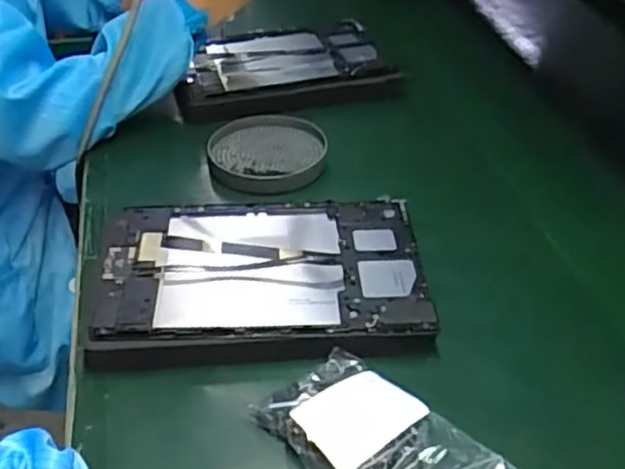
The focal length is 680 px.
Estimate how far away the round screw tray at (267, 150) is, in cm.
67.4
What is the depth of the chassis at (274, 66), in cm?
79.4
